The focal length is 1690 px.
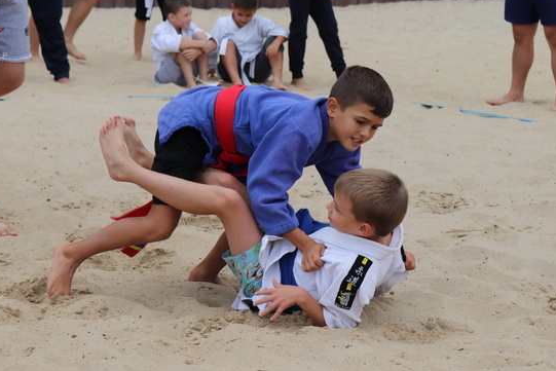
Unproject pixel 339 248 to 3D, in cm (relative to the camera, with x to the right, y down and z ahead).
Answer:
(20, 21, 560)

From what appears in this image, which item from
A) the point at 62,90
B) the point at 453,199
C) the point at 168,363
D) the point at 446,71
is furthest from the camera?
the point at 446,71

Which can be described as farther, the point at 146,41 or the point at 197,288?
the point at 146,41

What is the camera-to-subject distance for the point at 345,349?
197 inches

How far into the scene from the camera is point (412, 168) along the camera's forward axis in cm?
936

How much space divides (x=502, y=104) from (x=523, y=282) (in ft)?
22.0

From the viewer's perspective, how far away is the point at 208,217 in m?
8.00

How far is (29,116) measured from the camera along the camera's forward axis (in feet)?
35.6

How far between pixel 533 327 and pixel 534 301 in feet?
1.54

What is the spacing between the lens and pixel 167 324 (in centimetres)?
549

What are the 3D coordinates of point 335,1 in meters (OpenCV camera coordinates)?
(0.79, -2.51, 23.02)

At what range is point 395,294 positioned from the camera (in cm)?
628

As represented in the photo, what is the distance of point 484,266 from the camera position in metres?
6.64

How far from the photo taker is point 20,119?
10666 mm

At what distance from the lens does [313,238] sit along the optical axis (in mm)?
5758

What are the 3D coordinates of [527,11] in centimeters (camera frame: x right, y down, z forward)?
(184, -128, 1245)

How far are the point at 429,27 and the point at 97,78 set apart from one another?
719cm

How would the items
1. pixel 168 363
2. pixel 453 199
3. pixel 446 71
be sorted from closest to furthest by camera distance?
1. pixel 168 363
2. pixel 453 199
3. pixel 446 71

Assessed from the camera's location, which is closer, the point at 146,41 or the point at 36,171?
the point at 36,171

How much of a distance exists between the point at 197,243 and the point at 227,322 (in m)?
1.81

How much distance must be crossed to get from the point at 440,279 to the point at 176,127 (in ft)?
3.99

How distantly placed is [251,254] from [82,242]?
71cm

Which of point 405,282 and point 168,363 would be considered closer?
point 168,363
